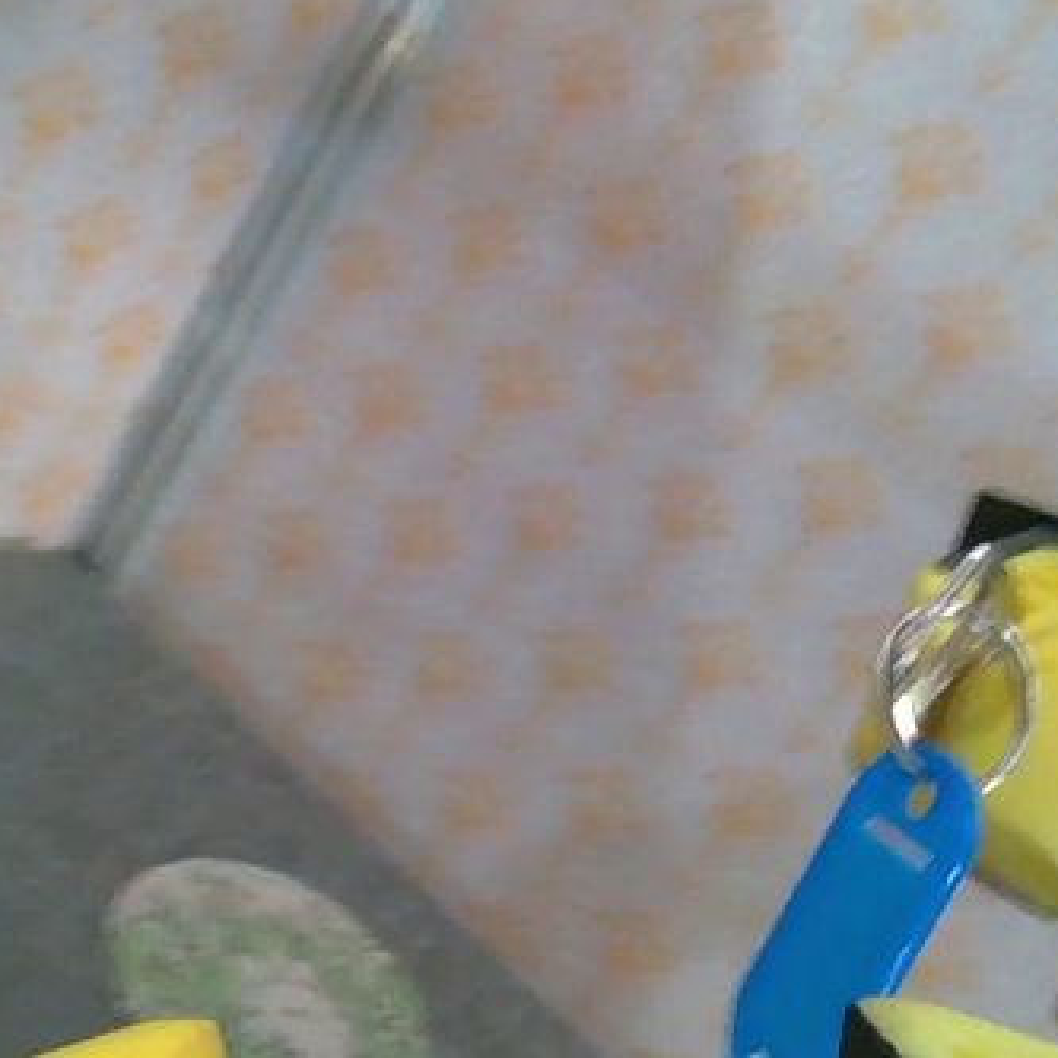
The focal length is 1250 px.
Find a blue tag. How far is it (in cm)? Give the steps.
Position in the image: (897, 853)
Endpoints: (793, 894), (911, 963)
Apparent size = √((911 − 793)² + (963 − 894)²) = 137 px
Real size ≈ 1.5 cm
Depth = focal length × real size ÷ apparent size = 1250 × 1.5 ÷ 137 = 13.7 cm
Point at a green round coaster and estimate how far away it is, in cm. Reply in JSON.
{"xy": [223, 942], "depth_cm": 63.6}
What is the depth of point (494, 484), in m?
0.830
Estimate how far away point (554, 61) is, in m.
0.789
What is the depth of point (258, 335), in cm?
88.6
